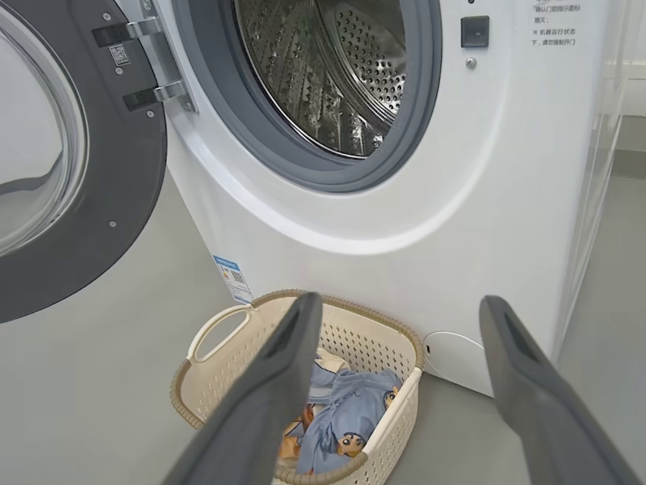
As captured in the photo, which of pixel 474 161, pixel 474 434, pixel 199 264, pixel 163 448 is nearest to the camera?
pixel 474 161

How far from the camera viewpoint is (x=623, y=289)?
0.59 meters

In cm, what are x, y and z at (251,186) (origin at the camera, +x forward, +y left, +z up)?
(56.9, 9.4, 7.5)

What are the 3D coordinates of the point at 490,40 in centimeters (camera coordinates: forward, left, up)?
(27.6, -12.1, 14.7)

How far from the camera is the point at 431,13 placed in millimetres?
294

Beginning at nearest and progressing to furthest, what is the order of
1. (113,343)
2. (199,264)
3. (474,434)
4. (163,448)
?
(474,434)
(163,448)
(113,343)
(199,264)

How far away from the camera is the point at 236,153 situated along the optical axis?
0.55 metres

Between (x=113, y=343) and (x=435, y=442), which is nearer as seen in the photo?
(x=435, y=442)

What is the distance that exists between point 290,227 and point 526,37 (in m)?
0.37

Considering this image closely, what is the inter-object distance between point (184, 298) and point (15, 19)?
0.55 meters

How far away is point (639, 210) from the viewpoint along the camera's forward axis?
0.75 meters

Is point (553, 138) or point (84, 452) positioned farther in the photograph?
point (84, 452)

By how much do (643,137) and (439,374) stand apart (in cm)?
80.8

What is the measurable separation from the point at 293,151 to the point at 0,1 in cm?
30.2

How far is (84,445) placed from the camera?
0.62m

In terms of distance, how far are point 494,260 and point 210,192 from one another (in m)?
0.42

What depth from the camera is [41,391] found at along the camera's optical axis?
730mm

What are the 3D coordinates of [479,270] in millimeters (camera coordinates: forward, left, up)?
(383, -155, -29)

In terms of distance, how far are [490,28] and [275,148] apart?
0.983 ft

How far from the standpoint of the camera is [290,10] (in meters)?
0.54

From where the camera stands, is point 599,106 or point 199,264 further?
point 199,264

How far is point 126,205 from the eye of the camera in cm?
53.8

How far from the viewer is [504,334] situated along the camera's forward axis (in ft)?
0.27
